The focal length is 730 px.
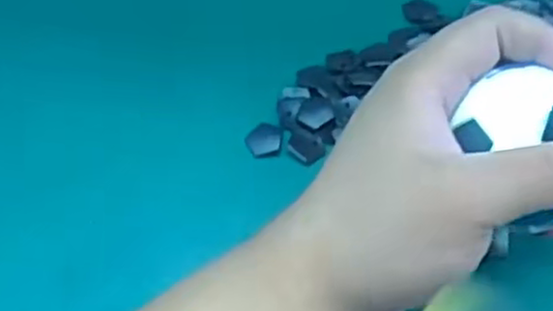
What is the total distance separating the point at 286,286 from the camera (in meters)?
0.253

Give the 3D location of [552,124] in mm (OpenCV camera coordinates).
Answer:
(95, -11, 254)

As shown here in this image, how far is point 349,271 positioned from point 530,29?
114 mm

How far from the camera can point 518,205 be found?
0.781ft

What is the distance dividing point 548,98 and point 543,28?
0.027 m

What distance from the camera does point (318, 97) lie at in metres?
0.382

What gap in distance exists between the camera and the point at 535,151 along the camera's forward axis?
0.777ft

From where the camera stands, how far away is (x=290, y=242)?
260 millimetres

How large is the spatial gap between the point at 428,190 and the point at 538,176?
0.036m

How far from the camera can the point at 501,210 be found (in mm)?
237

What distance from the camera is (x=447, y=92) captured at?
0.880 ft

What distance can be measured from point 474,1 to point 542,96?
16.3cm

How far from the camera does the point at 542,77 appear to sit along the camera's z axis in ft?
0.894

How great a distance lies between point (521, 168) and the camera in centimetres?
23.7

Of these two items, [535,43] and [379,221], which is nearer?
[379,221]

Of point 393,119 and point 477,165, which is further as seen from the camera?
point 393,119

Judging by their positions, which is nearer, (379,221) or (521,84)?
(379,221)

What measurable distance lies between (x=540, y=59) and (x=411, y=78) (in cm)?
5.1

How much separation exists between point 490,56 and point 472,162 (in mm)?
57

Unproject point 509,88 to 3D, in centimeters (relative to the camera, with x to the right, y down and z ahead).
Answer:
(8.8, -2.5, 27.5)

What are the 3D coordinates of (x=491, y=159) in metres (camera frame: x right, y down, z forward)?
(0.069, 0.001, 0.235)
